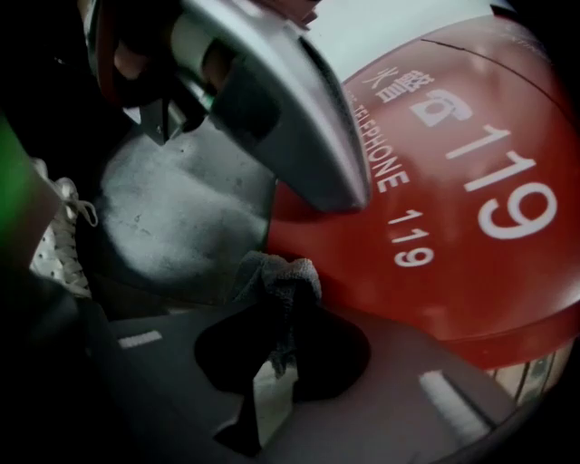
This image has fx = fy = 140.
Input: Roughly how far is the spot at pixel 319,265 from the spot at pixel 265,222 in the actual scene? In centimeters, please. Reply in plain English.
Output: It comes to 13.0 centimeters.
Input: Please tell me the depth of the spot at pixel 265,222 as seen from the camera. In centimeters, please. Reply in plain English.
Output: 21.7 centimeters or so.
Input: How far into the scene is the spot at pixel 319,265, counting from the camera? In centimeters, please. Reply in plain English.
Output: Around 10.9 centimeters.
